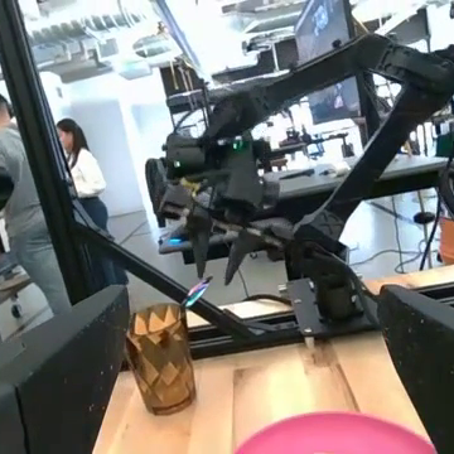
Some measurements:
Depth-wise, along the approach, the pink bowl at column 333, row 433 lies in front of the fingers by 19 cm.
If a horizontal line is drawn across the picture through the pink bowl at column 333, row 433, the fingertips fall above it.
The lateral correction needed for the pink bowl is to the right.
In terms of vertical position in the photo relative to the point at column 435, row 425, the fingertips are further up.
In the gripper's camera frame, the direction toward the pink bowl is down.
